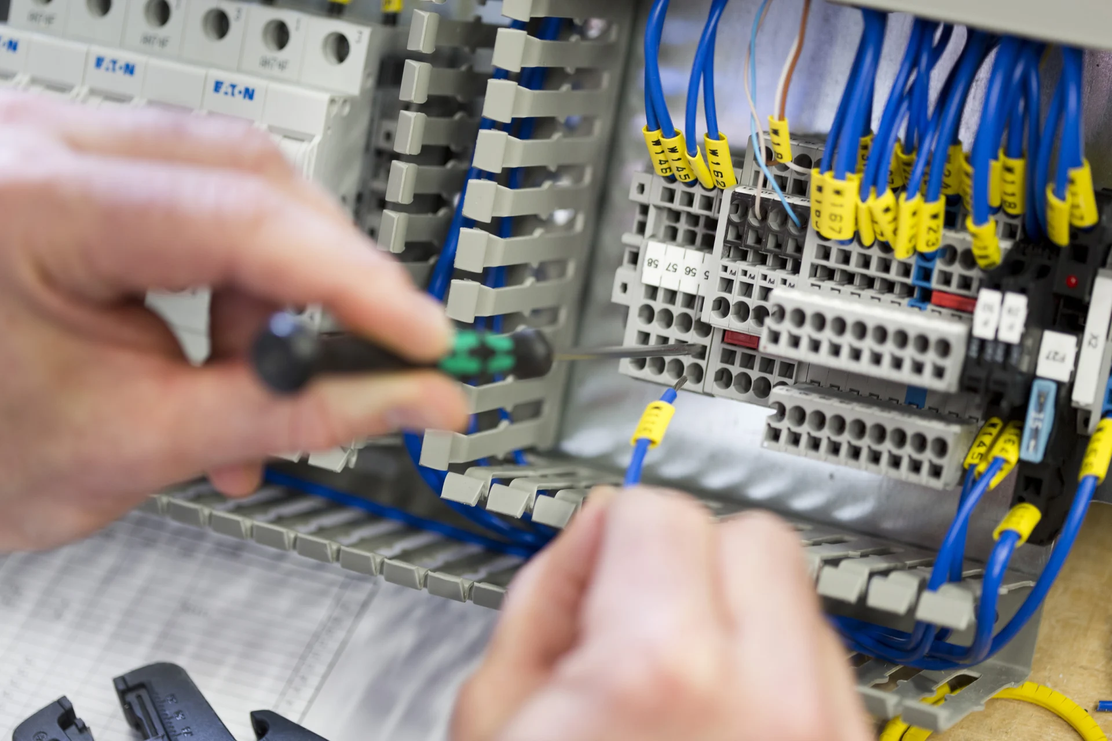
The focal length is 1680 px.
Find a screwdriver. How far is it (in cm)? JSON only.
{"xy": [465, 359], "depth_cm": 44.8}
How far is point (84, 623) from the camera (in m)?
0.636
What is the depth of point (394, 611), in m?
0.649
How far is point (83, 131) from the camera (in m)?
0.459
